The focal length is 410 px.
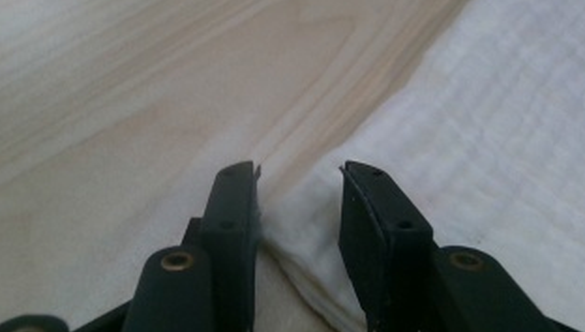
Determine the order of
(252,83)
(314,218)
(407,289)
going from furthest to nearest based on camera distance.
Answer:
(252,83) → (314,218) → (407,289)

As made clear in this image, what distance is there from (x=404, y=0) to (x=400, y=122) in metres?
0.09

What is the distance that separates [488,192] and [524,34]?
0.09m

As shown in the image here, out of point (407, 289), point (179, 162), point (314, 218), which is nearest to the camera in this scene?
point (407, 289)

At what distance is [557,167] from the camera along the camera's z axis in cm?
13.8

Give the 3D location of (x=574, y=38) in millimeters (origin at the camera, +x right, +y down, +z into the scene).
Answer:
(121, -55, 185)

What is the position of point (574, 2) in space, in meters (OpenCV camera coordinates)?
(0.129, -0.075, 0.197)

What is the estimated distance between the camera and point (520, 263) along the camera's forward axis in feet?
0.35

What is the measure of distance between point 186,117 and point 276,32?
0.05m

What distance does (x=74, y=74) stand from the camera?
0.406ft

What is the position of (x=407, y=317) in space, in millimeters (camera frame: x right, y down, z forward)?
(21, 28, 77)

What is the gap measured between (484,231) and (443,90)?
49 mm

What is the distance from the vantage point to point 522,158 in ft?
0.44

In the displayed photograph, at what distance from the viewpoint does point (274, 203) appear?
100 mm

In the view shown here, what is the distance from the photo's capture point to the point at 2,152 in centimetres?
10.6

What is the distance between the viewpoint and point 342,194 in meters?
0.10

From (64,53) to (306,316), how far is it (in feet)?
0.36

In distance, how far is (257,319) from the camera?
4.03 inches

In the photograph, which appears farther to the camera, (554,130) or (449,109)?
(554,130)

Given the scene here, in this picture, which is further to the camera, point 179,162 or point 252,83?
point 252,83

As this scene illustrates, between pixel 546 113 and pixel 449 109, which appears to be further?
pixel 546 113

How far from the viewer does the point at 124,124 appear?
120mm

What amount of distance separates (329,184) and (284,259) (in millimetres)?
22
